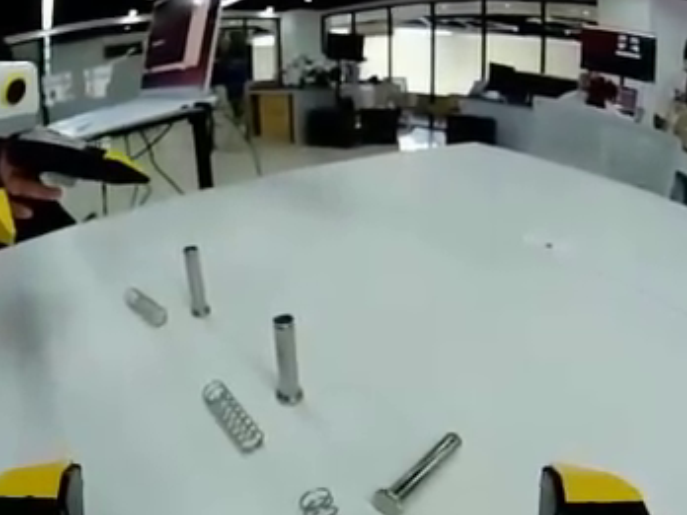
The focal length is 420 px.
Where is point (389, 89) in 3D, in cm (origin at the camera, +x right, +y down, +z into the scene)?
(65.2, -223.3, 524.3)

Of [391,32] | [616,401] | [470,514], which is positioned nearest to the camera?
[470,514]

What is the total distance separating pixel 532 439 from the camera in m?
0.211

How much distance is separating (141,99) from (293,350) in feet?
2.710

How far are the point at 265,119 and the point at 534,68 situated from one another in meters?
3.503

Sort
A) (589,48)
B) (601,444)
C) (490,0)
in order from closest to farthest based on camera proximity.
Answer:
1. (601,444)
2. (589,48)
3. (490,0)

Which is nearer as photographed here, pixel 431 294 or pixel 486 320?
pixel 486 320

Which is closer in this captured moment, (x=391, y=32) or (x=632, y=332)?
(x=632, y=332)

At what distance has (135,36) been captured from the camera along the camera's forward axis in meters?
4.477

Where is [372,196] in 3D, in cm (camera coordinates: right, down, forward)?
(4.5, -9.6, 64.7)

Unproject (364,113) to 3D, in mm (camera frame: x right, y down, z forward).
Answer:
(287, -1812, 5046)

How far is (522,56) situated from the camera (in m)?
4.642

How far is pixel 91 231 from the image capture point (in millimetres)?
529

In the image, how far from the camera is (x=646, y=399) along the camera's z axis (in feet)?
0.756

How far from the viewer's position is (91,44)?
423.2 centimetres

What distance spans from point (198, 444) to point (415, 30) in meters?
6.212

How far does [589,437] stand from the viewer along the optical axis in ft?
0.680

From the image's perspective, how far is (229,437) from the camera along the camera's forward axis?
21.4 cm

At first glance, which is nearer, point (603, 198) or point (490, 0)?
point (603, 198)

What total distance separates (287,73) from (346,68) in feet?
2.556

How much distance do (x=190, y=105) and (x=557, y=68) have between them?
5.213 m

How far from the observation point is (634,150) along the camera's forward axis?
87.2 cm

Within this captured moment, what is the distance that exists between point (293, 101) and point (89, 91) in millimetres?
2563
